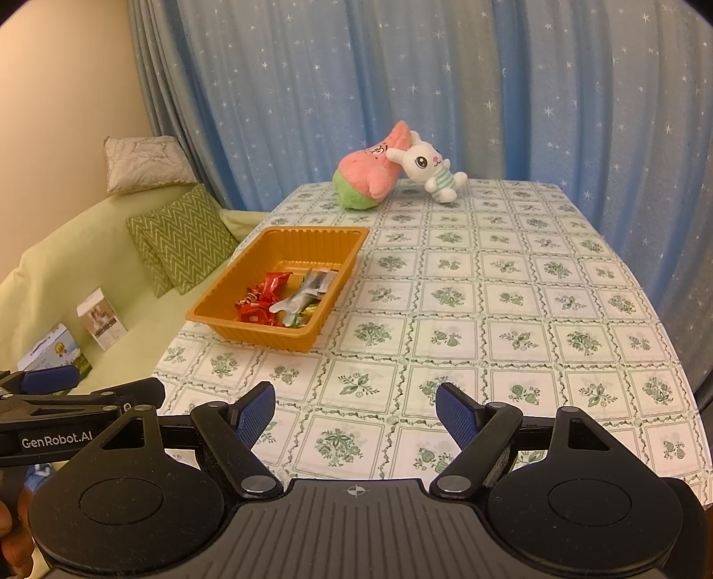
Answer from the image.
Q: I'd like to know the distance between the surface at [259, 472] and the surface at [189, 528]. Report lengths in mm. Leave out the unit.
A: 21
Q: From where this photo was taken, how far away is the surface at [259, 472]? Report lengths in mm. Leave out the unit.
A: 61
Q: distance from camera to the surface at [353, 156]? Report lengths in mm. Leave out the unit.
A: 734
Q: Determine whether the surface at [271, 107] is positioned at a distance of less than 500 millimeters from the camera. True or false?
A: False.
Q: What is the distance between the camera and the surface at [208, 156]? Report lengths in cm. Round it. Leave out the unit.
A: 136
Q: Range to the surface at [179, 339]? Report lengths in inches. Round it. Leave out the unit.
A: 20
